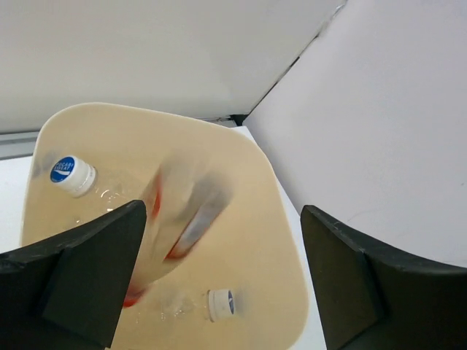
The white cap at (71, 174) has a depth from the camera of 22.9 cm.
